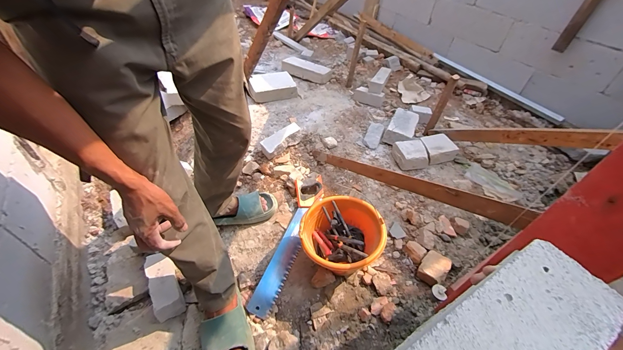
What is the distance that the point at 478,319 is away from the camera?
0.19 m

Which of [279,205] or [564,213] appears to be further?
[279,205]

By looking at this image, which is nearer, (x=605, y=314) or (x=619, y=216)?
(x=605, y=314)

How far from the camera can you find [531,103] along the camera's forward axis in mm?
1642

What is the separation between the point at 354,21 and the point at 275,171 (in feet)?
6.78

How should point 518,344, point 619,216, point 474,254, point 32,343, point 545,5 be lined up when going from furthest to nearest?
point 545,5 → point 474,254 → point 32,343 → point 619,216 → point 518,344

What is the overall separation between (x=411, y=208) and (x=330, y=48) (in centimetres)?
172.0

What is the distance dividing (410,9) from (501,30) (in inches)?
29.13

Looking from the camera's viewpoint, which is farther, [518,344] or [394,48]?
[394,48]

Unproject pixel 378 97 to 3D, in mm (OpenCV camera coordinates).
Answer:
(413, -481, 1653)

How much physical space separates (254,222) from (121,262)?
1.543 ft

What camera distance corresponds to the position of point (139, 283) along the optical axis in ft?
2.89

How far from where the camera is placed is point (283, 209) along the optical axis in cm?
104.2

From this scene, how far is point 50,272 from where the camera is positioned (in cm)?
70.5

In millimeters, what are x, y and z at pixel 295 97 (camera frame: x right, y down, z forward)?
(-97, -466, 1593)

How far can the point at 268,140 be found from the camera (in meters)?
1.23

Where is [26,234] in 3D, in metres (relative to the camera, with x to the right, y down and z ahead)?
(-0.715, 0.149, 0.668)

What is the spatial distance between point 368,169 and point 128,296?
0.86 metres

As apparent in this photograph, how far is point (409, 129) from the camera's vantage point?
4.381 feet

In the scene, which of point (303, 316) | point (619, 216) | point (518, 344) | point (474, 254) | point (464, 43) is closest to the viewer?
point (518, 344)

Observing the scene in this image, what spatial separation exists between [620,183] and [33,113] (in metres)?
0.70

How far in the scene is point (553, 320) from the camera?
196 mm

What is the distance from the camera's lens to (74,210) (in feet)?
3.31
